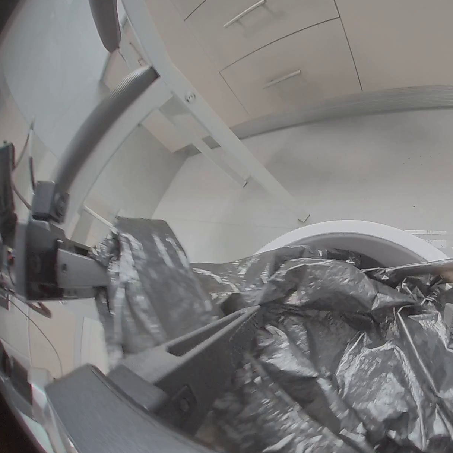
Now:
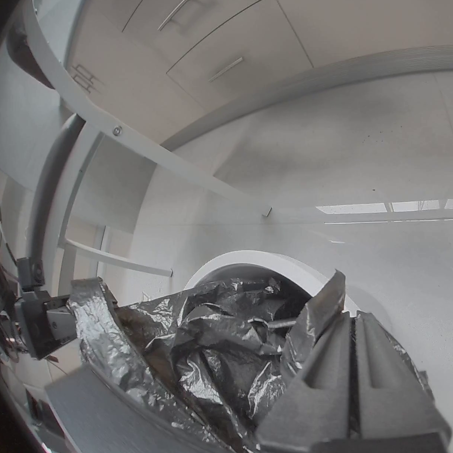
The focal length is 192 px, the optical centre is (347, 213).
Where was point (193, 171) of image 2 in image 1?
[250, 159]
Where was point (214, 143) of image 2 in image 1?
[250, 149]
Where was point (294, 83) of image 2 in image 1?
[339, 104]
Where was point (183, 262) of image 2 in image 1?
[201, 257]
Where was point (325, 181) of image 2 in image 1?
[366, 194]
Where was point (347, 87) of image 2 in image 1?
[387, 114]
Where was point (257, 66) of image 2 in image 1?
[310, 82]
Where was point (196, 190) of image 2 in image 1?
[227, 190]
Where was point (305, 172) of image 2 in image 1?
[346, 184]
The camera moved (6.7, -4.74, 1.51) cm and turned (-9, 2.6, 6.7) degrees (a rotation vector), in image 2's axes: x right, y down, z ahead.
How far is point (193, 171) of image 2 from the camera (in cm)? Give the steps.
In image 1: (250, 159)
Lens distortion: too large to triangulate
Depth by eye ~ 26.7 cm
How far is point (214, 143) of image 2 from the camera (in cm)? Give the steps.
In image 1: (250, 149)
Lens distortion: too large to triangulate
Depth by eye ~ 68.9 cm
